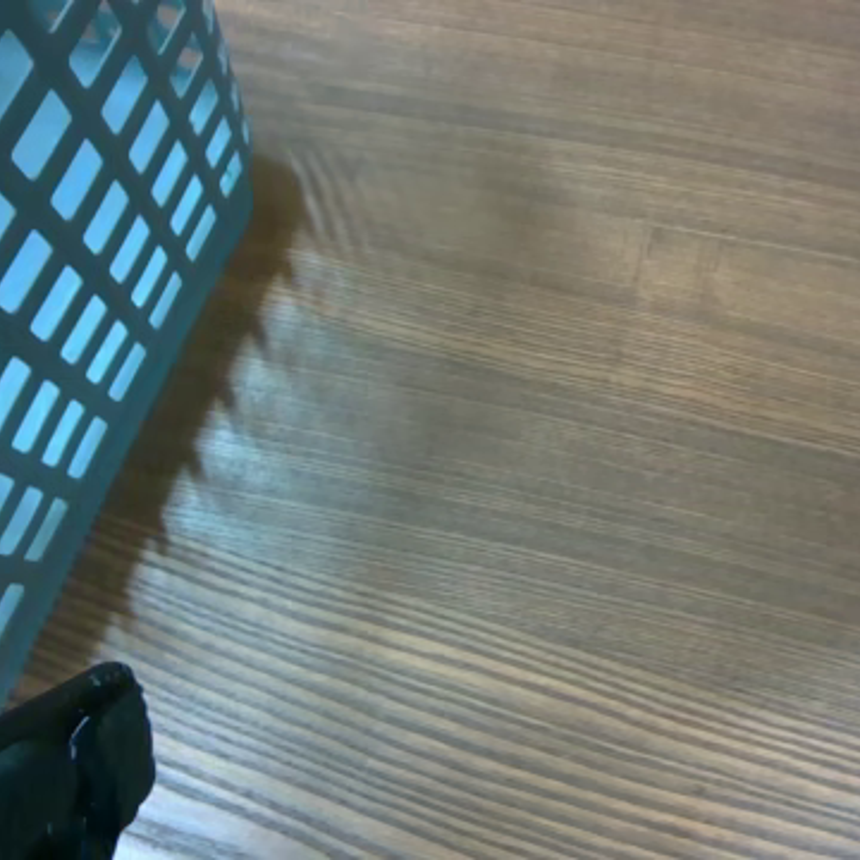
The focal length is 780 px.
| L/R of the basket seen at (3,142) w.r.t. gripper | left |
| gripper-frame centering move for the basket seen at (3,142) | left 148 mm, up 50 mm |
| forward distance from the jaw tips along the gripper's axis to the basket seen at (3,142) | 162 mm |
